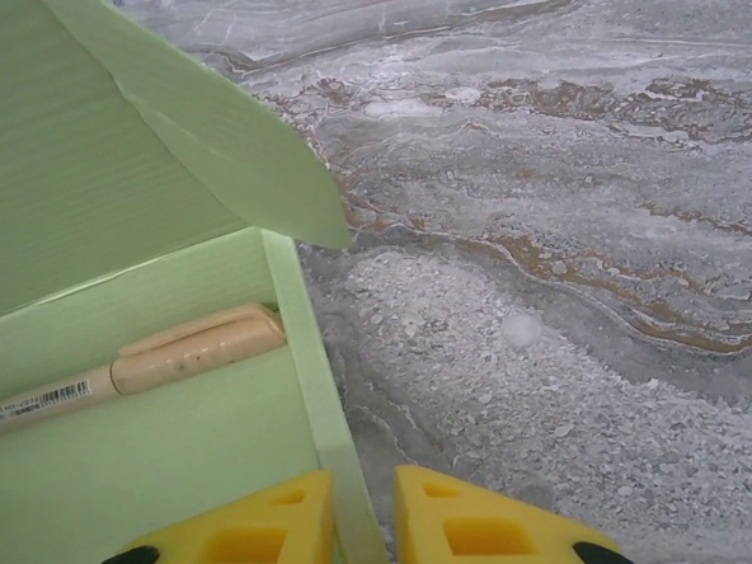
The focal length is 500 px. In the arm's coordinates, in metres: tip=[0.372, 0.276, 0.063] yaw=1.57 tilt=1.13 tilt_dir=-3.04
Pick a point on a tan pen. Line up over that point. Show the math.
Tan pen: at (193, 348)
Spot straight below the gripper: (369, 498)
Offset right in the picture ~ -0.061 m
Offset up in the picture ~ 0.058 m
Picture right, in the arm's axes = (cos(yaw), sin(yaw)) = (cos(1.57), sin(1.57)) = (0.001, 1.000)
Picture up, in the arm's axes = (-sin(yaw), cos(yaw)) = (-1.000, 0.001)
Move = offset right * picture right + offset up * picture up = -0.061 * (0.001, 1.000) + 0.058 * (-1.000, 0.001) = (-0.058, -0.061) m
New position = tip + move = (0.372, 0.276) + (-0.058, -0.061) = (0.314, 0.215) m
Distance to move = sqrt((-0.058)**2 + (-0.061)**2) = 0.084 m
Lined up before the move (within 0.02 m)? 0.084 >= 0.02, so no
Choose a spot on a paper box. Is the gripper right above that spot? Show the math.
Paper box: at (153, 247)
Spot straight below the gripper: (369, 498)
Offset right in the picture ~ -0.062 m
Offset up in the picture ~ 0.075 m
Picture right, in the arm's axes = (cos(yaw), sin(yaw)) = (cos(1.57), sin(1.57)) = (0.001, 1.000)
Picture up, in the arm's axes = (-sin(yaw), cos(yaw)) = (-1.000, 0.001)
Move = offset right * picture right + offset up * picture up = -0.062 * (0.001, 1.000) + 0.075 * (-1.000, 0.001) = (-0.075, -0.062) m
New position = tip + move = (0.372, 0.276) + (-0.075, -0.062) = (0.297, 0.214) m
Distance to move = sqrt((-0.075)**2 + (-0.062)**2) = 0.097 m
Lined up (within 0.02 m)? 0.097 >= 0.02, so no
